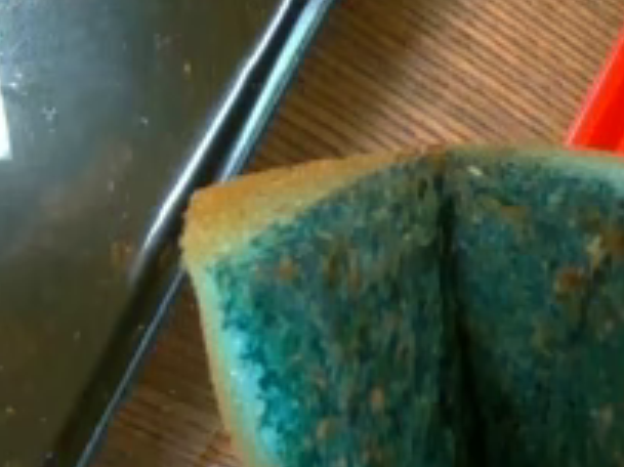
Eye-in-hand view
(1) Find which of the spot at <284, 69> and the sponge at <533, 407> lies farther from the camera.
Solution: The spot at <284, 69> is farther.
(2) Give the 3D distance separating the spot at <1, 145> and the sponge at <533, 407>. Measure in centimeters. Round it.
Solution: Just about 14 centimeters.
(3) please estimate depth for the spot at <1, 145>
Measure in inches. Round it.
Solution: That's 8 inches.
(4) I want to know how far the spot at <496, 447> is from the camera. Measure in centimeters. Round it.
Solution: Roughly 7 centimeters from the viewpoint.
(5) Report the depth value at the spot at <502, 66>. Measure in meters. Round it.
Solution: Maybe 0.20 meters.
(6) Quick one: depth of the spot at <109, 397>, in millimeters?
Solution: I'd say 195 millimeters.
